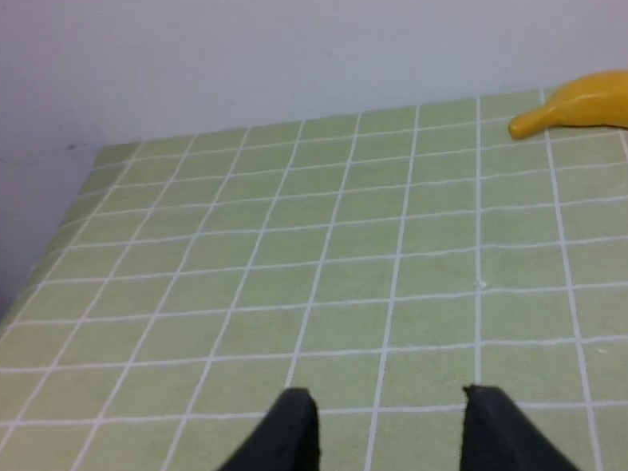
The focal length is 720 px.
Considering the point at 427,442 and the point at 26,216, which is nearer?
the point at 427,442

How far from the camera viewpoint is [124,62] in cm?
53.4

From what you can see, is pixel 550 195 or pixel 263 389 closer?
pixel 263 389

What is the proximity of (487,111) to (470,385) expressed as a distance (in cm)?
25.4

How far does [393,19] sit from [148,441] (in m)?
0.32

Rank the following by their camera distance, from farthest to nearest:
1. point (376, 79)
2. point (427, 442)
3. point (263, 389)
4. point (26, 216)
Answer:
point (26, 216), point (376, 79), point (263, 389), point (427, 442)

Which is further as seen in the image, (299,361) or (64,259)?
(64,259)

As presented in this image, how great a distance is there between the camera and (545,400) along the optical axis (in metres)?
0.29

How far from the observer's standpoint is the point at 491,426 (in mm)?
96

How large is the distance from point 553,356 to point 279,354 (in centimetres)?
12.9

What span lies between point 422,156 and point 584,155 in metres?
0.10

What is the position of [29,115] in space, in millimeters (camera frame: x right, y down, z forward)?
(-213, -90, 570)

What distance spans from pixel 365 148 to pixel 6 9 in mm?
261

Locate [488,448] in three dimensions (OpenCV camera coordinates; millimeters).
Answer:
(23, 28, 93)

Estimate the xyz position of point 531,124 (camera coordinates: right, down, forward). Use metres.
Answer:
(0.142, -0.072, 0.463)

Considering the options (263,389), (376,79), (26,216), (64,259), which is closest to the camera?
(263,389)

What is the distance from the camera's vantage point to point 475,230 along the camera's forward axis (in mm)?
397

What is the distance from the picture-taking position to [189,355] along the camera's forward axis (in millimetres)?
362

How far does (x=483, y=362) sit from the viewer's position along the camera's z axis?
0.32 metres

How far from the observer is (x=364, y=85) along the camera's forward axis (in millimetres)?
530

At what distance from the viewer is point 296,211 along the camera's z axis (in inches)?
17.64

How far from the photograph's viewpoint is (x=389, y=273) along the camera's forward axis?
382mm

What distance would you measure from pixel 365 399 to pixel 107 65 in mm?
340
